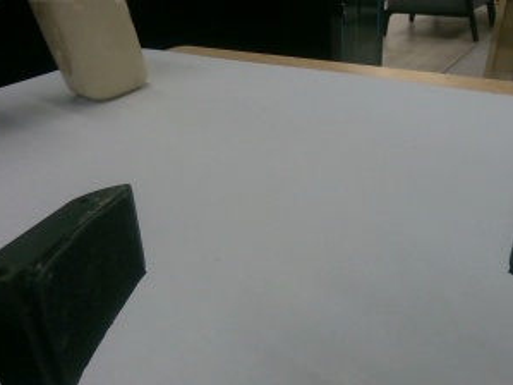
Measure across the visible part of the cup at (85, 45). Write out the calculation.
Physical size ≈ 9.6 cm
Endpoints: (52, 56), (134, 29)
Apparent size = √((134 − 52)² + (56 − 29)²) = 86 px
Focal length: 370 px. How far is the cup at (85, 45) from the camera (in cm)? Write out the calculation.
Distance = focal length × physical size ÷ apparent size = 370 × 9.6 ÷ 86 = 41.3 cm
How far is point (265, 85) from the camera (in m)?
0.444
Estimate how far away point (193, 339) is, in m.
0.171
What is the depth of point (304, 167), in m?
0.285
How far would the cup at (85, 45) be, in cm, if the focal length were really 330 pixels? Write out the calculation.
Distance = focal length × physical size ÷ apparent size = 330 × 9.6 ÷ 86 = 36.8 cm
